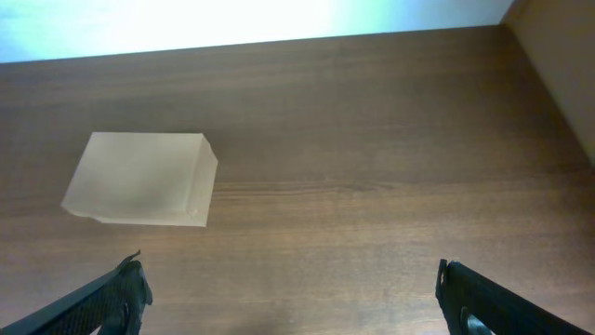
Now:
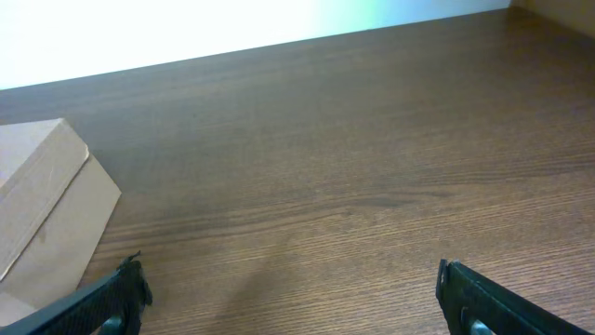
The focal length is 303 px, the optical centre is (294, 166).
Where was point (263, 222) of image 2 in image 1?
[295, 191]
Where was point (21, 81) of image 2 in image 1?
[118, 50]
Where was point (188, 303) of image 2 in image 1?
[261, 227]
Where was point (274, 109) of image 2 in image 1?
[305, 109]
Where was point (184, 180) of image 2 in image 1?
[251, 158]
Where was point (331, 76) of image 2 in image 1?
[345, 83]
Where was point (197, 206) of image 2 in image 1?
[260, 176]
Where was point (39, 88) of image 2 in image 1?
[132, 58]
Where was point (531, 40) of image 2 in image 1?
[496, 68]
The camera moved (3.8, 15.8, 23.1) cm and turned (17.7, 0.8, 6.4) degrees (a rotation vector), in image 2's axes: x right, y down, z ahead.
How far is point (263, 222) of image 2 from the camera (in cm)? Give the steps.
Same point in image 1: (295, 191)
Lens distortion: small
With the camera's turn undone = (295, 191) rotated by (-17.7, -0.8, -6.4) degrees = (299, 291)
Shift in y = 291 - 222 = 69 px
Pixels from centre = 291 - 166 = 125 px
Depth = (focal length · move down - pixels from centre · move ahead) / shift = (303 · 15.8 - 125 · 23.1) / 69 = (4787.4 - 2887.5) / 69 = 1899.9 / 69 = 27.5 cm
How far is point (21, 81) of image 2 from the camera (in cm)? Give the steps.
Same point in image 1: (118, 50)
Lens distortion: small
With the camera's turn undone = (118, 50) rotated by (-17.7, -0.8, -6.4) degrees = (116, 167)
Shift in x = 116 - 21 = 95 px
Pixels from centre = 116 - 294 = -178 px
Depth = (focal length · move right - pixels from centre · move ahead) / shift = (303 · 3.8 - (-178) · 23.1) / 95 = (1151.4 - (-4111.8)) / 95 = 5263.2 / 95 = 55.4 cm
